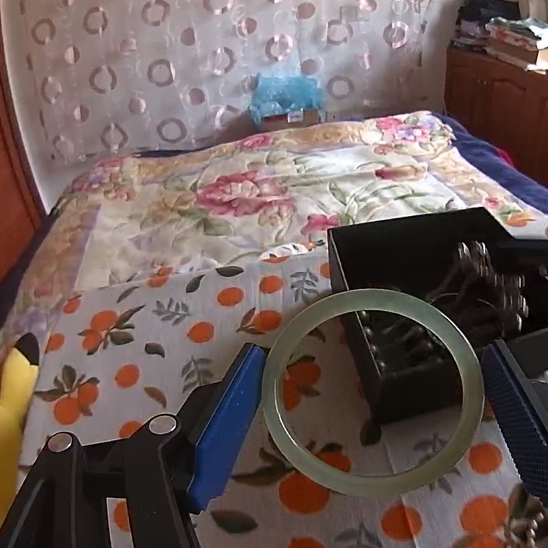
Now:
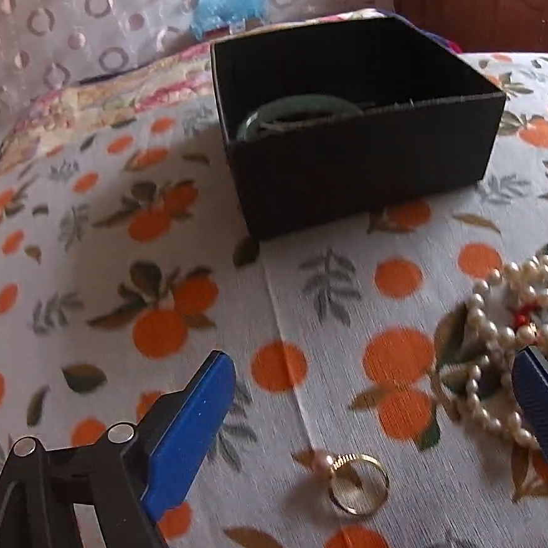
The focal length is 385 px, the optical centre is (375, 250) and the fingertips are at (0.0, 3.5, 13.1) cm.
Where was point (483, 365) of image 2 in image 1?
[539, 519]
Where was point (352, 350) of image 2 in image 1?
[452, 510]
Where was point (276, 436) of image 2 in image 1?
out of view
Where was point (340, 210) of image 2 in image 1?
[444, 401]
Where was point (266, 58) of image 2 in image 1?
[366, 238]
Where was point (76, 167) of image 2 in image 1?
[185, 309]
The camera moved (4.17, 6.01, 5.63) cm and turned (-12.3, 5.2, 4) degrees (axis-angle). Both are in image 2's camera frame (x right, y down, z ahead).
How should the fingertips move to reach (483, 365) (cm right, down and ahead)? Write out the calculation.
Same point in image 1: (539, 519)
Lens distortion: too large to triangulate
Depth by eye ≈ 13.7 cm
Right of the camera ≈ 4.1 cm
Down from the camera ≈ 4.3 cm
Offset = (right, down, depth) − fingertips = (4.1, 4.3, 13.7) − (0.0, 3.5, 13.1) = (4.1, 0.8, 0.6) cm
Between the fingers? maybe
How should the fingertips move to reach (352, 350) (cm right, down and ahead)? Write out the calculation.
Same point in image 1: (452, 510)
Lens distortion: too large to triangulate
Depth by eye ≈ 14.0 cm
Right of the camera = (x − centre x) × depth ÷ focal length = (352 − 375) × 14.0 ÷ 385 = -0.8 cm
Down from the camera = (y − centre y) × depth ÷ focal length = (350 − 250) × 14.0 ÷ 385 = 3.6 cm
Offset = (right, down, depth) − fingertips = (-0.8, 3.6, 14.0) − (0.0, 3.5, 13.1) = (-0.8, 0.1, 0.9) cm
Between the fingers? maybe
